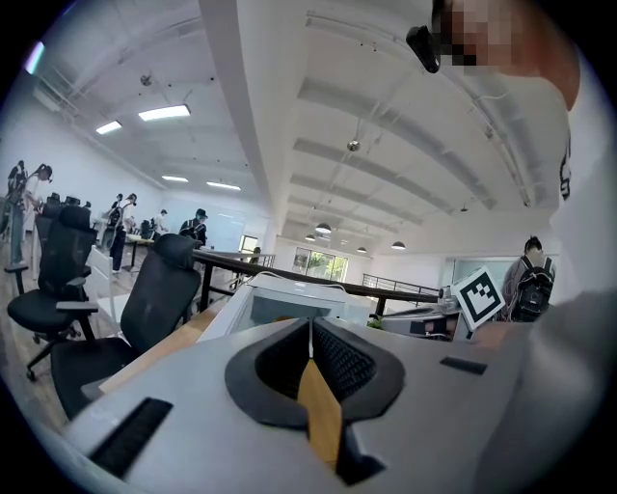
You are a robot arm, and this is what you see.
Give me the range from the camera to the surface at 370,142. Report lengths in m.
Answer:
2.591
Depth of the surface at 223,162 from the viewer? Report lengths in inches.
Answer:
156.4
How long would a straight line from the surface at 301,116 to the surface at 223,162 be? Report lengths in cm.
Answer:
314.5
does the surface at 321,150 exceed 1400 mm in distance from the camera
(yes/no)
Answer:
Yes
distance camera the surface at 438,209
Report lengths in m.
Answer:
4.234
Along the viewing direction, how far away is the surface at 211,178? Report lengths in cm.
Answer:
467.7
